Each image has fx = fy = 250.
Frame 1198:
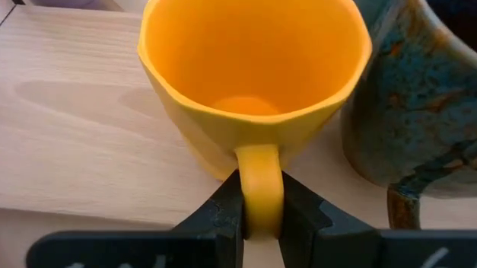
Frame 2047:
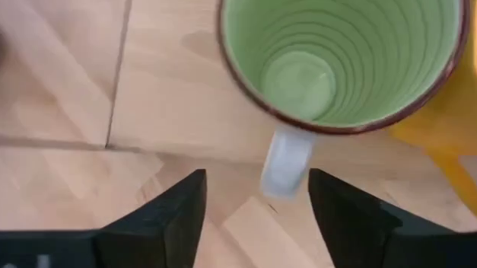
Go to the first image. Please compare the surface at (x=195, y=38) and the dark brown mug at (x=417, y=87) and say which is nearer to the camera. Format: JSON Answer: {"value": "dark brown mug at (x=417, y=87)"}
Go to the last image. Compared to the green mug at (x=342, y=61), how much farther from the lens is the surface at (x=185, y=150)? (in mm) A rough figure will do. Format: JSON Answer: {"value_mm": 35}
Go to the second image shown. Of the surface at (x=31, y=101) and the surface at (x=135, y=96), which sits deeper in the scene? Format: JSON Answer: {"value": "surface at (x=31, y=101)"}
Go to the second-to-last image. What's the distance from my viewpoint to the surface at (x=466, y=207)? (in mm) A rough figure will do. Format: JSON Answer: {"value_mm": 173}
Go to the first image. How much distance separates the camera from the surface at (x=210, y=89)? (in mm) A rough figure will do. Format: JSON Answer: {"value_mm": 161}
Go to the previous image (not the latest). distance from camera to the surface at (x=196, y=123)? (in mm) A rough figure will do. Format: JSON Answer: {"value_mm": 80}
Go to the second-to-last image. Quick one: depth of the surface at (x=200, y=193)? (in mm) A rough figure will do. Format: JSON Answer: {"value_mm": 172}
